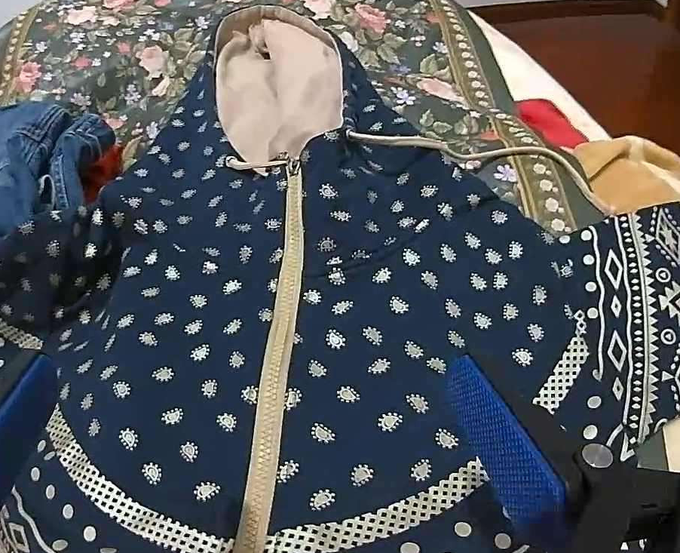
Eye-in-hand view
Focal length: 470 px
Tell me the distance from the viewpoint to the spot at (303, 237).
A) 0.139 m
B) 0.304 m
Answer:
B)
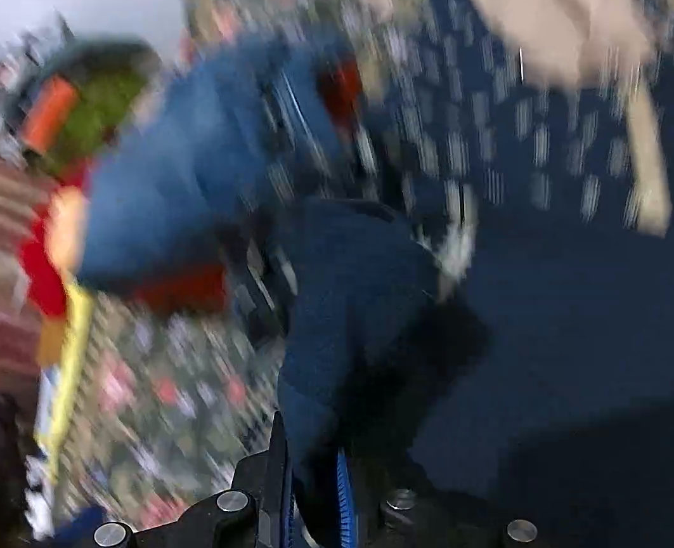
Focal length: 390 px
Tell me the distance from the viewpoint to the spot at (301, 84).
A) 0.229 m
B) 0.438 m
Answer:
A)
